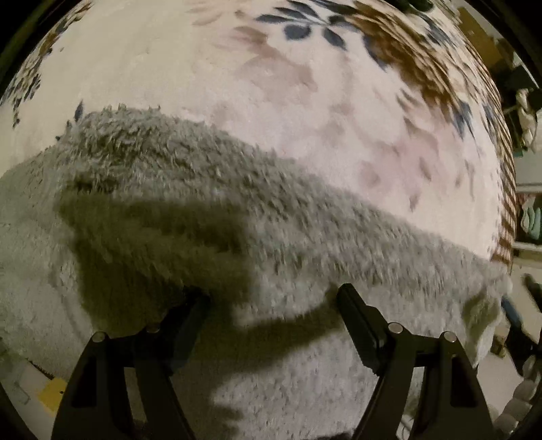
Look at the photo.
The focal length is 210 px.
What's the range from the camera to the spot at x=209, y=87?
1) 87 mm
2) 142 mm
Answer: 1)
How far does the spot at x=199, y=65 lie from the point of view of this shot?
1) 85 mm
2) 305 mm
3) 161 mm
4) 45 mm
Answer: 1)
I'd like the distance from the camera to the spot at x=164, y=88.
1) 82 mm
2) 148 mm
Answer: 1)
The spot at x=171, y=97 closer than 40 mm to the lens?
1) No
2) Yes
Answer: 1)
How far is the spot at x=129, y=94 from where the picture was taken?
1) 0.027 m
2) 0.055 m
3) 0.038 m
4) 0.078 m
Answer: 4)
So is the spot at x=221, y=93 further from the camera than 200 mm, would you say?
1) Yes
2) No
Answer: 2)
